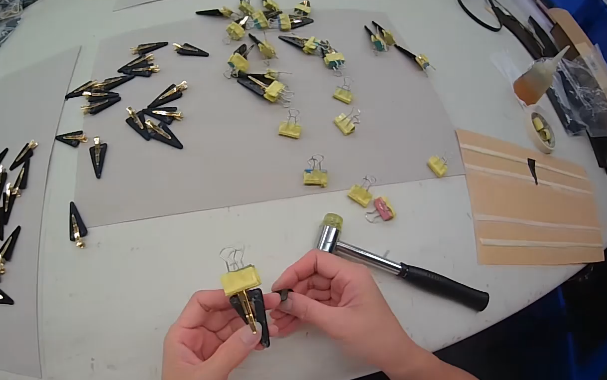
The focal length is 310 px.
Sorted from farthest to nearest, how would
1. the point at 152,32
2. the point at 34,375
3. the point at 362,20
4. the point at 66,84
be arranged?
the point at 362,20 > the point at 152,32 > the point at 66,84 > the point at 34,375

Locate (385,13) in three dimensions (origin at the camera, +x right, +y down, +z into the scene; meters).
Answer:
(0.182, -0.354, 0.537)

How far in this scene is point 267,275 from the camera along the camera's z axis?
305mm

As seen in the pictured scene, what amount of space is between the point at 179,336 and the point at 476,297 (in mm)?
341

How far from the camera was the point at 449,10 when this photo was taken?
60.8 centimetres

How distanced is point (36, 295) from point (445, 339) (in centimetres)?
49.6

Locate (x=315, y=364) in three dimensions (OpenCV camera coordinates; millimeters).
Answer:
(19, 175, 277)

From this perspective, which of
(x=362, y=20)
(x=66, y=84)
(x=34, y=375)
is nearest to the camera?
(x=34, y=375)

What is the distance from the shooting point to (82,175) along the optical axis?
1.034 feet

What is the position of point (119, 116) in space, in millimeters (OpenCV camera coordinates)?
(-246, -108, 358)

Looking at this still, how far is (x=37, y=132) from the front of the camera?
331mm

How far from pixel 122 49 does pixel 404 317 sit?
566 mm

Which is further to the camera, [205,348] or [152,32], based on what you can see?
[152,32]

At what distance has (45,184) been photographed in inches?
11.91

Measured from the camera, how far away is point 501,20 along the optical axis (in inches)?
25.72

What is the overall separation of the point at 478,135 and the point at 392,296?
310 millimetres

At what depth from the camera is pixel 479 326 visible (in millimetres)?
323

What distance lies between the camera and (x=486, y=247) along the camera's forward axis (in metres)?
0.365

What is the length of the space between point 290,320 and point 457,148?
0.346 meters

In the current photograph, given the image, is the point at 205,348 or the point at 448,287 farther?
the point at 448,287

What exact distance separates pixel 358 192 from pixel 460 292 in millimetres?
178

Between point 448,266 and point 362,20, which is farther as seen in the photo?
point 362,20

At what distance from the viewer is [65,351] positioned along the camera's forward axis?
0.752 feet
